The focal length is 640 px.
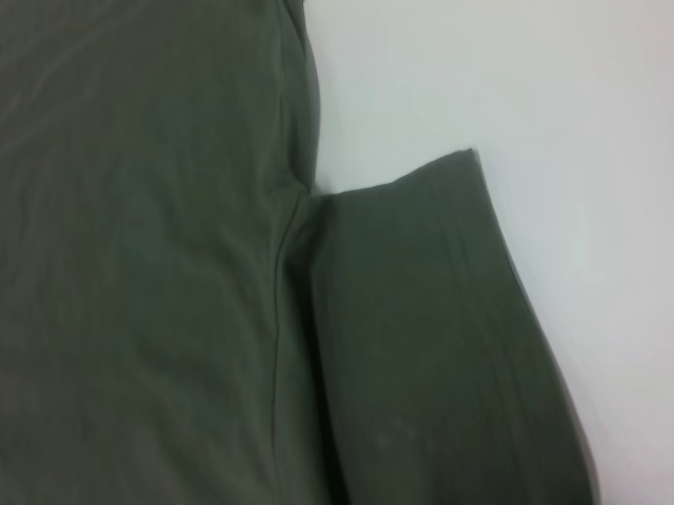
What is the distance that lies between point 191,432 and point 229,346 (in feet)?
0.128

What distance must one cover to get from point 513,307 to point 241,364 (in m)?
0.115

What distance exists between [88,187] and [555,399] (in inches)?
11.24

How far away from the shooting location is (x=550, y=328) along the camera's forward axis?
209 mm

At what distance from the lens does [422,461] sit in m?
0.215

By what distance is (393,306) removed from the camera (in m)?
0.238

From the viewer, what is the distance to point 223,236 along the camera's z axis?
0.298 meters

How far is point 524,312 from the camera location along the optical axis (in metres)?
0.213

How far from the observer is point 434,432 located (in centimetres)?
21.6

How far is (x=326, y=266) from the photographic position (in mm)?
258

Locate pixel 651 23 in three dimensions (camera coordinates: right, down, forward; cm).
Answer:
(10.7, -8.0, 22.3)

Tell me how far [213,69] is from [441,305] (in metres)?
0.193

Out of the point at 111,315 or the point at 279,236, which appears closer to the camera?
the point at 279,236

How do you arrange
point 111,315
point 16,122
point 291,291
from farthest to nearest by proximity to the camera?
point 16,122, point 111,315, point 291,291

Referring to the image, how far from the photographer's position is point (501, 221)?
0.229m

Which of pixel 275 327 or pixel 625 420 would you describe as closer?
pixel 625 420

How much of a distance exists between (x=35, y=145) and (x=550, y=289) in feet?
1.135

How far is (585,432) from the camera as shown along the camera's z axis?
0.637 feet

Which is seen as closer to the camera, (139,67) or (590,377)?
(590,377)

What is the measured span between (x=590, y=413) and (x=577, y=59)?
4.94 inches

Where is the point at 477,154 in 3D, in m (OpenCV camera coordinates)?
(0.051, -0.038, 0.243)

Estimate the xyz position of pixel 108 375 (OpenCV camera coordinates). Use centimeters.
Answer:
(-11.3, 5.8, 31.1)

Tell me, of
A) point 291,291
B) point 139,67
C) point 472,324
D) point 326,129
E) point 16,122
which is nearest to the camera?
point 472,324
